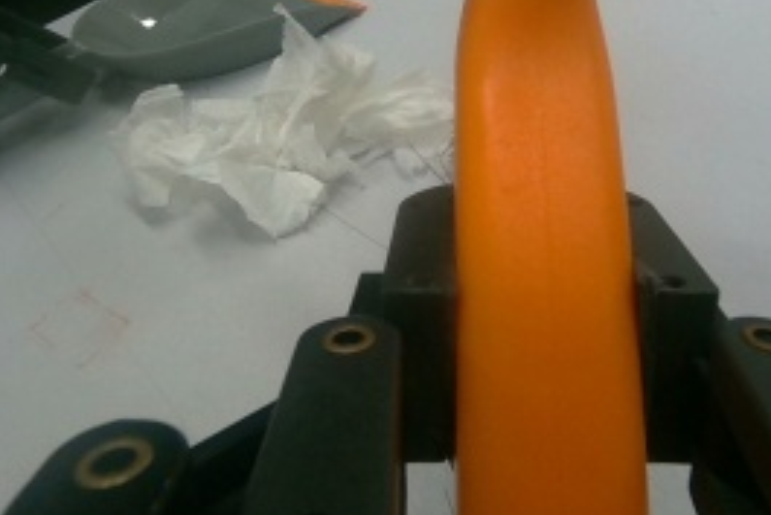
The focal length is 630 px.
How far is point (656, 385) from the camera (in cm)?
7.7
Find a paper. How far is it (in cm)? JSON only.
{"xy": [272, 141], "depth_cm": 28.1}
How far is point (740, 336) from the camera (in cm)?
7.2
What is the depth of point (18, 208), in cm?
32.9
